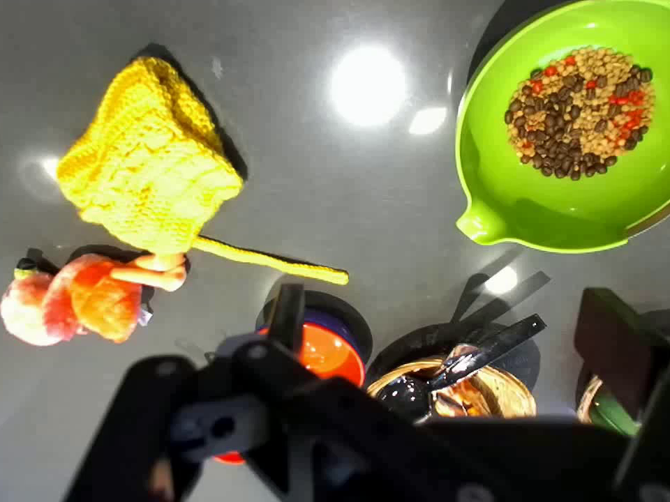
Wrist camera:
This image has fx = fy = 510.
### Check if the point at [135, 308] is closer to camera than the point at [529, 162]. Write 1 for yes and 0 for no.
0

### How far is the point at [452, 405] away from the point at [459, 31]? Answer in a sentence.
The point at [452, 405] and the point at [459, 31] are 37 cm apart.

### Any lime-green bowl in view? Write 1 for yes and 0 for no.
1

